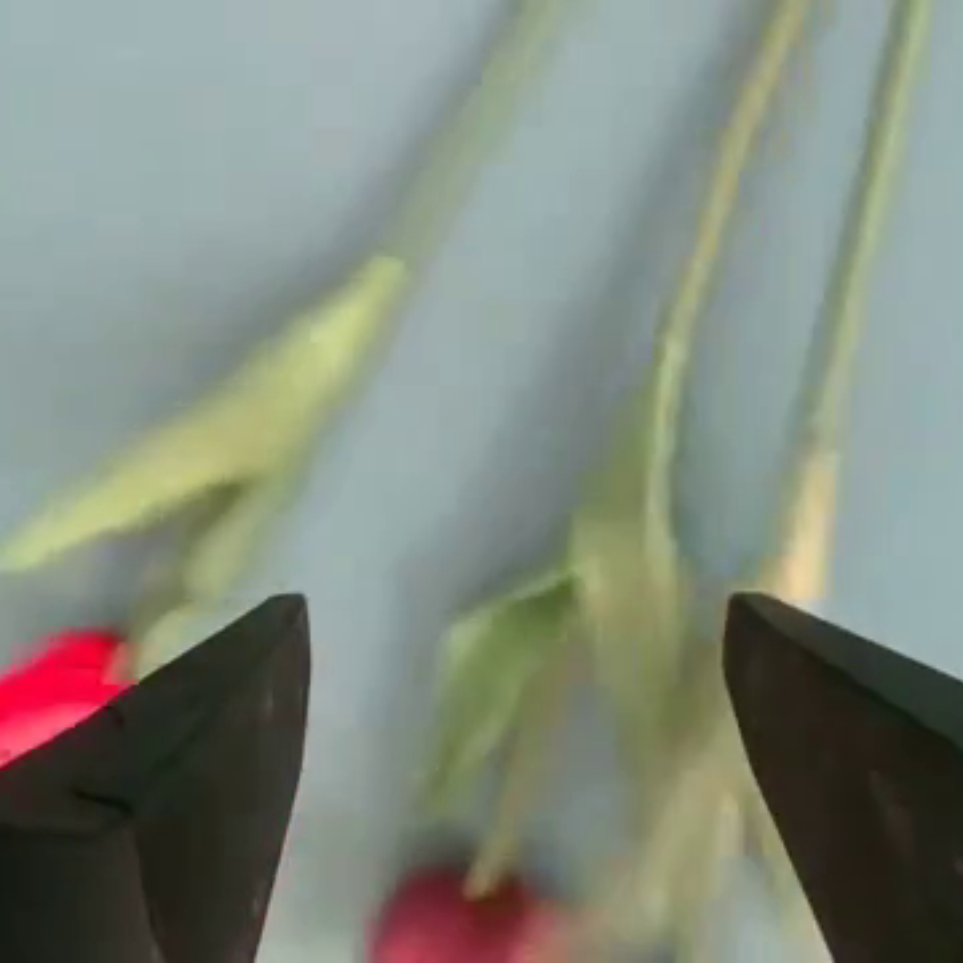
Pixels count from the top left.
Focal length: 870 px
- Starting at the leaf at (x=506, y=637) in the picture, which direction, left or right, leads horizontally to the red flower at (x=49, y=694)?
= left
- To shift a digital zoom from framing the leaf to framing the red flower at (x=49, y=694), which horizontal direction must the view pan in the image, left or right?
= left
